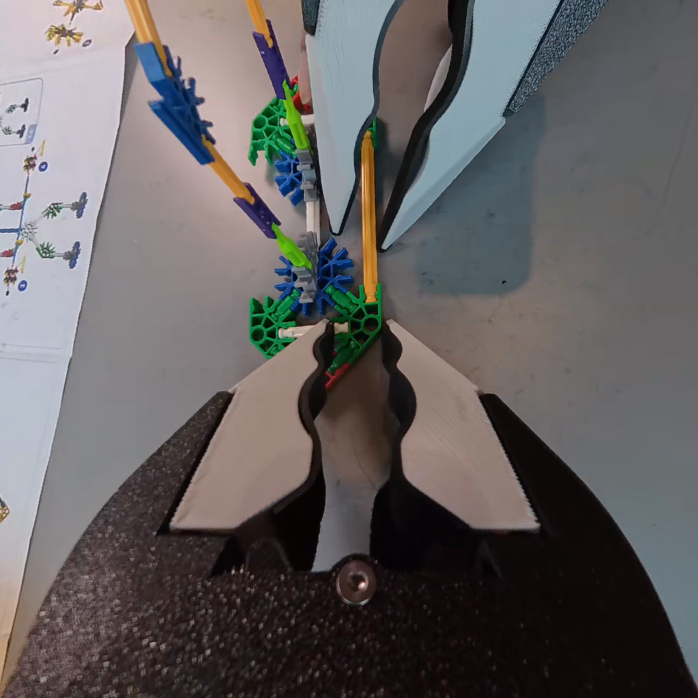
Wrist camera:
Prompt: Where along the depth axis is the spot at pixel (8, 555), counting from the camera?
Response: 18.4cm or so.

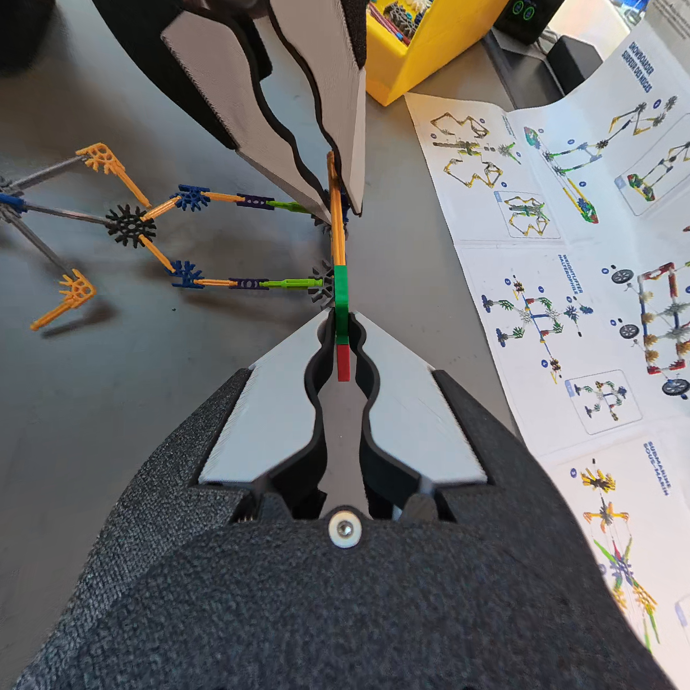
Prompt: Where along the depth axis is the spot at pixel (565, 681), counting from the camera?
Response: 3.7cm or so.

